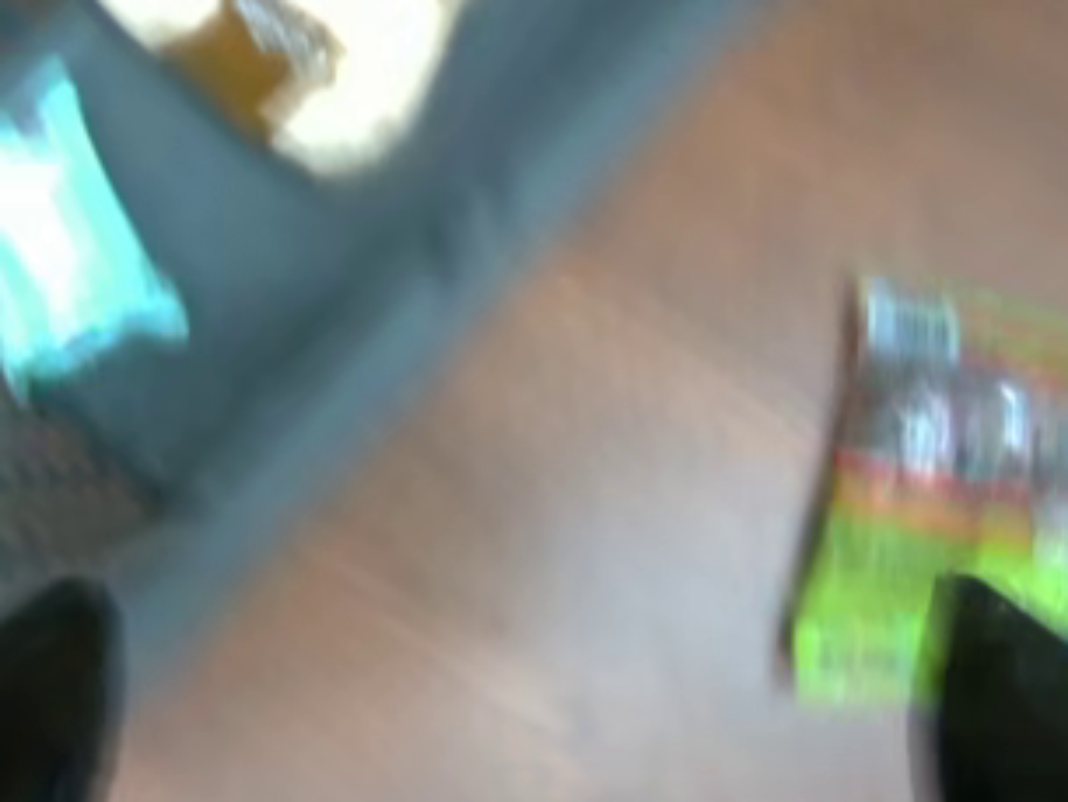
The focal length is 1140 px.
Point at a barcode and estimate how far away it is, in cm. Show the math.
Location: (912, 323)
Edge pixels: (870, 320), (957, 331)
Size in the image = √((957 − 870)² + (331 − 320)²) = 88 px
Actual size ≈ 4.1 cm
Distance = focal length × actual size ÷ size in the image = 1140 × 4.1 ÷ 88 = 53.1 cm
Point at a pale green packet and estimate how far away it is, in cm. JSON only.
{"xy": [12, 187], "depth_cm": 48.7}
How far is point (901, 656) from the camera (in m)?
0.087
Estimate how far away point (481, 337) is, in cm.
52.5
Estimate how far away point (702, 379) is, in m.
0.523
